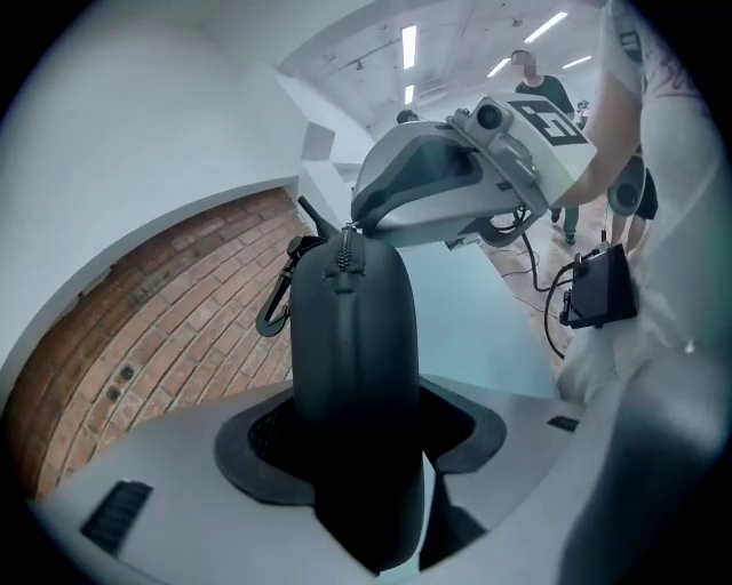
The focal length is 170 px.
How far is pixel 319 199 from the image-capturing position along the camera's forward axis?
971 mm

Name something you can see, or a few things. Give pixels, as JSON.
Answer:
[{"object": "carabiner", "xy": [275, 305]}, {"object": "case", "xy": [355, 344]}]

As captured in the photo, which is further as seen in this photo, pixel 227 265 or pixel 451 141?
pixel 227 265

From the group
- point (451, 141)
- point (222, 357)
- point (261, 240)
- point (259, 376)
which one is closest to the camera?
point (451, 141)

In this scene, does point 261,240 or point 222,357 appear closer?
point 222,357

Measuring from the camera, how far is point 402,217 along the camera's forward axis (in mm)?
77

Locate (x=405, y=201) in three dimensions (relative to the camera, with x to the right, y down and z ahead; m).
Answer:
(0.021, -0.044, 0.078)

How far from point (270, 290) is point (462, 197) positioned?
75.7 centimetres

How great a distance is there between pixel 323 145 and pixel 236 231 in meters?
0.846

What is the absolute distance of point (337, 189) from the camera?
112.6 centimetres

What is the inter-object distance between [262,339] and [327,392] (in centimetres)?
65.2

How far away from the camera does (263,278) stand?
67.1cm

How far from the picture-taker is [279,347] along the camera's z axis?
2.110 ft

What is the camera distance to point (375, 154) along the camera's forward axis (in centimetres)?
8.4

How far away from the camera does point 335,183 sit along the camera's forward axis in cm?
111.9

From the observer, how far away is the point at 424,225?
78mm

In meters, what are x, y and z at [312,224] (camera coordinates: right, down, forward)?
(-0.318, -0.426, 1.029)
